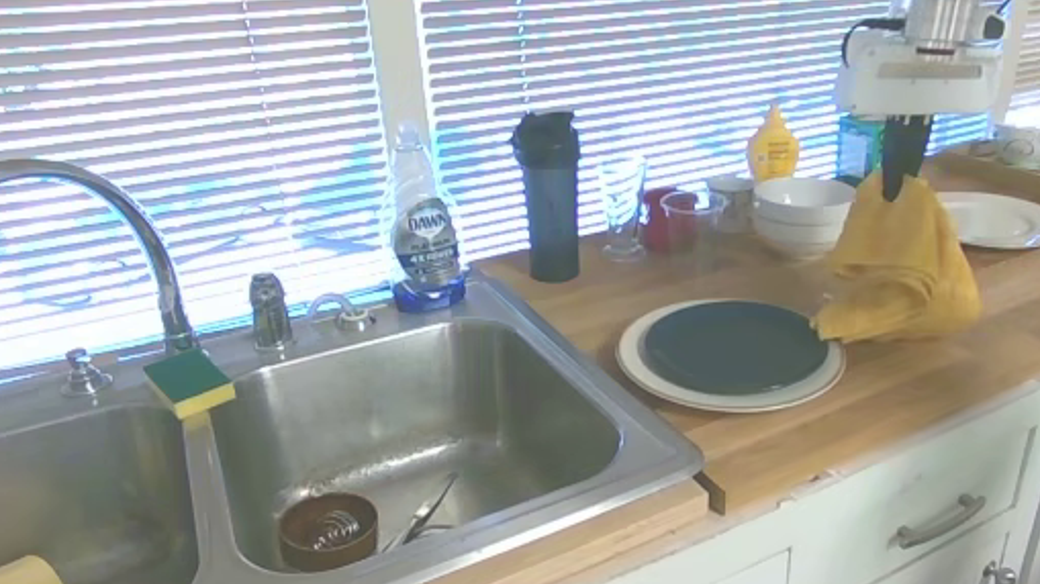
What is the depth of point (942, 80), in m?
0.877
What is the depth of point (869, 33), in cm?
84.1
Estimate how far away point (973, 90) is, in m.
0.895
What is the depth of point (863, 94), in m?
0.850
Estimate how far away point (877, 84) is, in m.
0.851
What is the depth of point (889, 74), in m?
0.852
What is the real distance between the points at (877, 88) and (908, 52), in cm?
4.8
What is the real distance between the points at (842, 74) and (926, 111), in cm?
11.8
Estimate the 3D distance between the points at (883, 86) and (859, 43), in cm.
5.3
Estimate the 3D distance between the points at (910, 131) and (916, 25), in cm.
11.7
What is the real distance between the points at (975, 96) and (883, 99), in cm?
12.3
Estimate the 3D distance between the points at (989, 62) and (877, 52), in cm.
14.9
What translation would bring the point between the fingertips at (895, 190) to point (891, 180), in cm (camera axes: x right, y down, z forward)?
-0.9, -1.0, -1.2
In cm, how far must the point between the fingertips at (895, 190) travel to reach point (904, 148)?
5.5
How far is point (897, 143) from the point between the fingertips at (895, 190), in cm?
6.2
